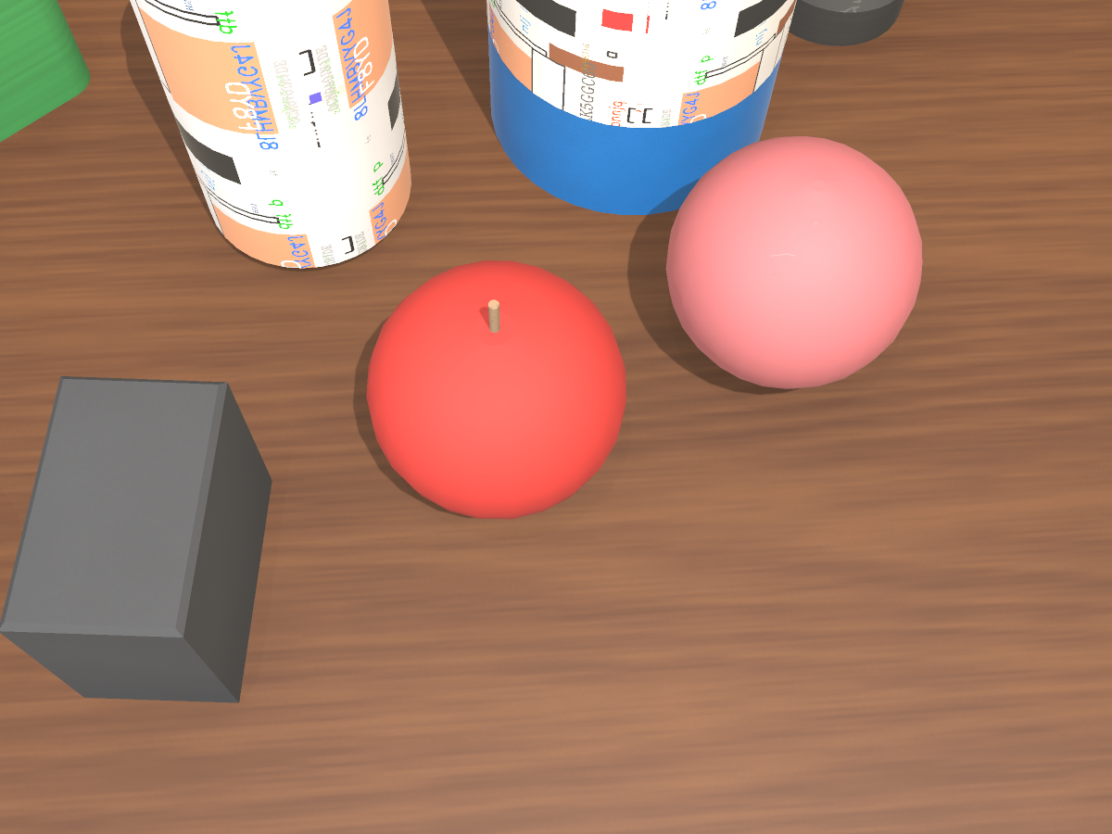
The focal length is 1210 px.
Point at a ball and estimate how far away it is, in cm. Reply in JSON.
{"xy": [794, 262], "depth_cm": 29.1}
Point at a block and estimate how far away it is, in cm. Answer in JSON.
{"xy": [142, 541], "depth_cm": 25.8}
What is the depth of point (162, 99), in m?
0.387
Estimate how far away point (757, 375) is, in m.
0.315
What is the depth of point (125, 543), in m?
0.257
